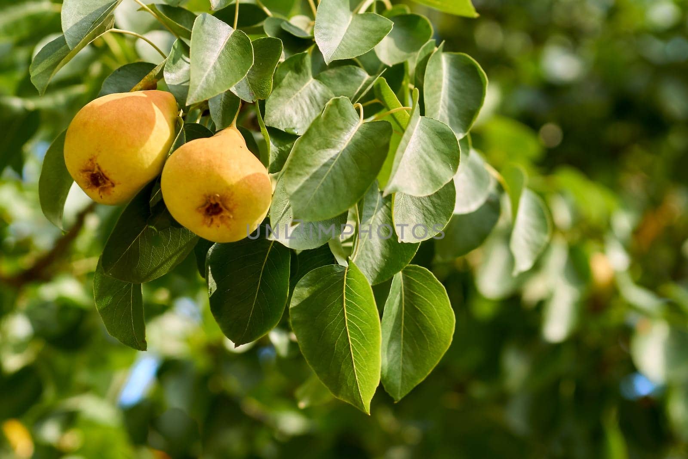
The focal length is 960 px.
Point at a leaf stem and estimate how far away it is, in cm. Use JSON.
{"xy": [141, 38], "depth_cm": 59.5}
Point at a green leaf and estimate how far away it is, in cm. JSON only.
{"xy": [339, 331], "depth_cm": 54.3}
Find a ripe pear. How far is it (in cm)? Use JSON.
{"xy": [216, 187], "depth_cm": 48.9}
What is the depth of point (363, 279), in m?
0.536
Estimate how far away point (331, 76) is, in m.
0.593
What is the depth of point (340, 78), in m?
0.595
